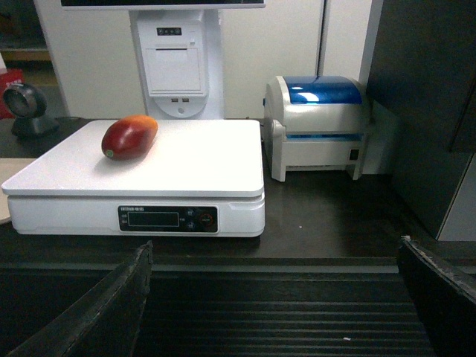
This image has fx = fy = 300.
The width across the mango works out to seven centimetres.
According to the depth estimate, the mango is forty-two centimetres from the camera.
